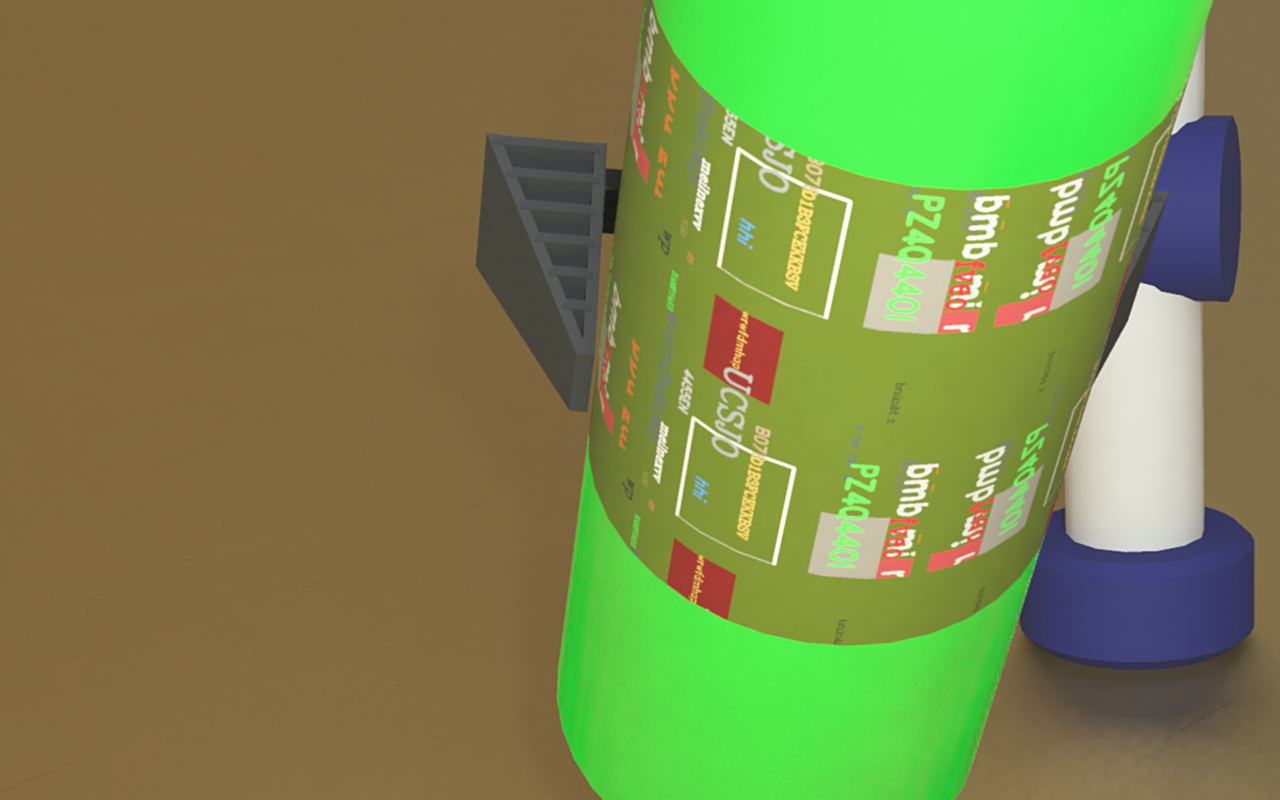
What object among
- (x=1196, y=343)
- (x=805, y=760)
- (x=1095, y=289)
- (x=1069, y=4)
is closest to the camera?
(x=1069, y=4)

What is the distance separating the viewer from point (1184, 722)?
914 millimetres

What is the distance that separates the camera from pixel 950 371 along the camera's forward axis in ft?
1.62

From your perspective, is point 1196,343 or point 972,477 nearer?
point 972,477

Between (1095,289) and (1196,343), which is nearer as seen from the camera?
(1095,289)

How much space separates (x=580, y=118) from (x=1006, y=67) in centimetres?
153.7

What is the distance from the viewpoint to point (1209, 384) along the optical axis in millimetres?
1273

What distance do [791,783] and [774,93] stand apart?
17.0 centimetres

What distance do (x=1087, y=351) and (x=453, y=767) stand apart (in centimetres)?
43.6

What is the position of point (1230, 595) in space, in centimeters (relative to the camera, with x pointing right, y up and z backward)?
(18.5, -6.1, -95.8)

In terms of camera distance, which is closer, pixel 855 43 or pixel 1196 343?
pixel 855 43

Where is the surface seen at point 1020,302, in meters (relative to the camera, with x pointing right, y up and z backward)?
(0.060, 0.015, -0.485)

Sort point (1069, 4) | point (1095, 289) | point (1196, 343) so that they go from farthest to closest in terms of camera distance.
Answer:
1. point (1196, 343)
2. point (1095, 289)
3. point (1069, 4)

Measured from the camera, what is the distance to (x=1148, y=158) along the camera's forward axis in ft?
1.58

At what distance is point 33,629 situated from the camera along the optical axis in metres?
1.06

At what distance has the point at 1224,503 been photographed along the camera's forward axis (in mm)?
1117

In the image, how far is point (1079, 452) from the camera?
0.96 m

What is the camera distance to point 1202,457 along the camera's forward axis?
38.13 inches

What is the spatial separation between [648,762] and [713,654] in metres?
0.04

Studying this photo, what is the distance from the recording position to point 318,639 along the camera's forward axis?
102.9 cm

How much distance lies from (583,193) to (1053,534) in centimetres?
41.9

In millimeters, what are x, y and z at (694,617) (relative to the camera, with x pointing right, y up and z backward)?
(10, -39, -553)

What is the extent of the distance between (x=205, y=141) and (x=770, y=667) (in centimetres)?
146.1
